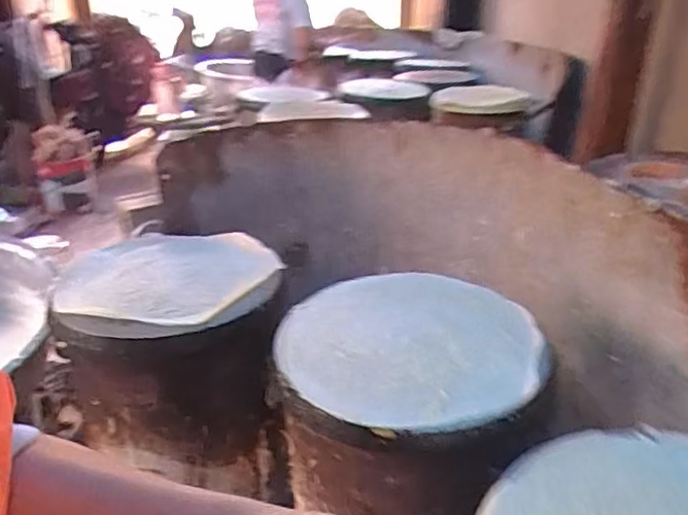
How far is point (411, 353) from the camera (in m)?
0.84
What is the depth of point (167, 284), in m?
1.04
